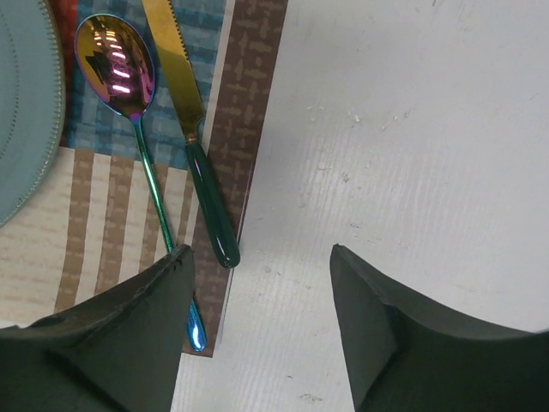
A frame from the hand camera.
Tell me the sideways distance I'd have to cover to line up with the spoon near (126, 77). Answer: 7.3 cm left.
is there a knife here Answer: Yep.
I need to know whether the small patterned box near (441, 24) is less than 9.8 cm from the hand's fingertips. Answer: This photo doesn't show any small patterned box.
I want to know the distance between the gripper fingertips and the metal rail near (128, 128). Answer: I can't see the metal rail here.
